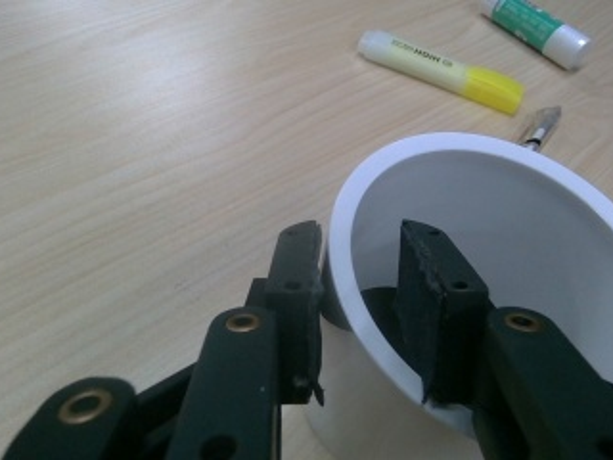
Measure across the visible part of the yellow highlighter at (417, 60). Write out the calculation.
True span ≈ 12.0 cm
Endpoints: (360, 38), (520, 99)
Span in the image = √((520 − 360)² + (99 − 38)²) = 171 px
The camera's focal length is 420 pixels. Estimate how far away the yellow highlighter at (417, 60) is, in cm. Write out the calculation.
Distance from the camera = focal length × true span ÷ span in the image = 420 × 12.0 ÷ 171 = 29.5 cm
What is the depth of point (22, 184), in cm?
20.6
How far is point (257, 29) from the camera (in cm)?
31.2
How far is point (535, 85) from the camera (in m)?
0.32
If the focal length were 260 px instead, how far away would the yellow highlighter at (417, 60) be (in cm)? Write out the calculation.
Distance from the camera = focal length × true span ÷ span in the image = 260 × 12.0 ÷ 171 = 18.2 cm
